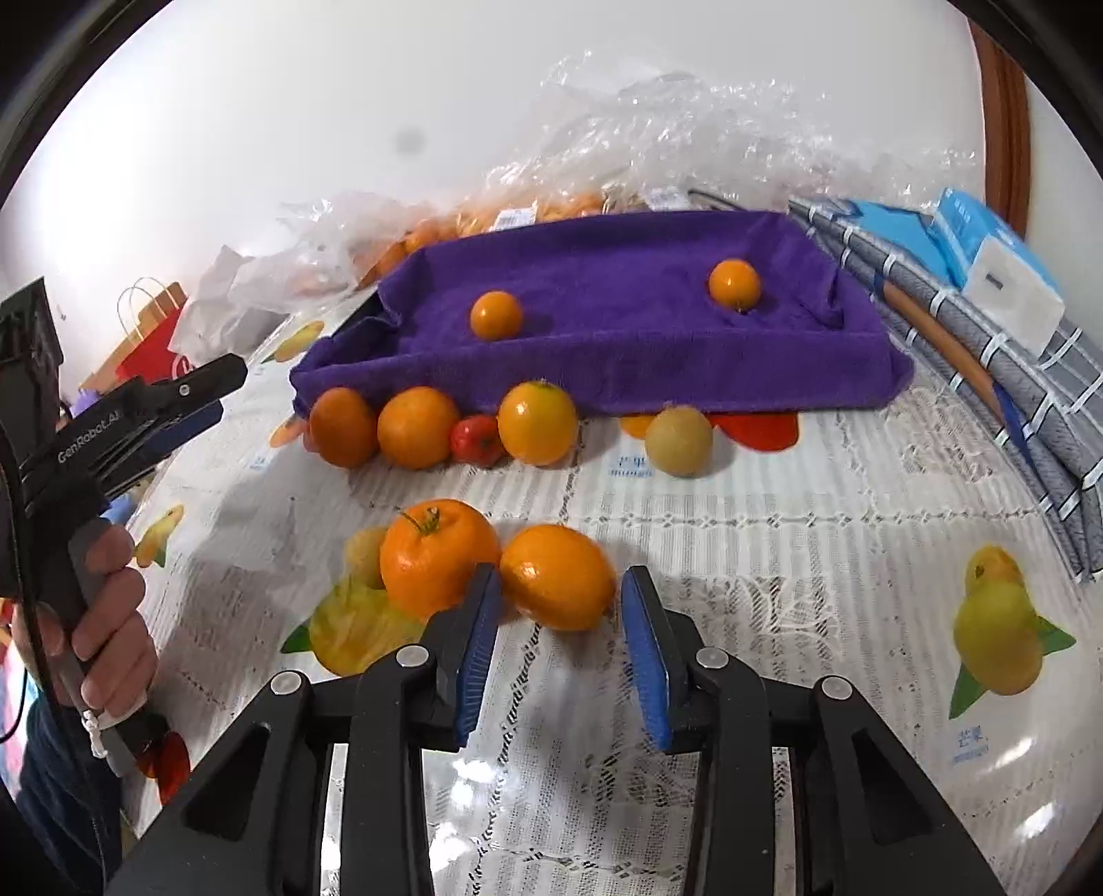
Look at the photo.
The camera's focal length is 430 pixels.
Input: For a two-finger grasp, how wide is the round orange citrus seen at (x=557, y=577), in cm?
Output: 3.5 centimeters.
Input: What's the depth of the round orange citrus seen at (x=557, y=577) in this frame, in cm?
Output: 11.8 centimeters.
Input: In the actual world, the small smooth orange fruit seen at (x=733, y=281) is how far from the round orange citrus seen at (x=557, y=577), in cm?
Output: 19.6 centimeters.
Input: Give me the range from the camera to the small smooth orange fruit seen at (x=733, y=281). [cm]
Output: 21.3 centimeters.
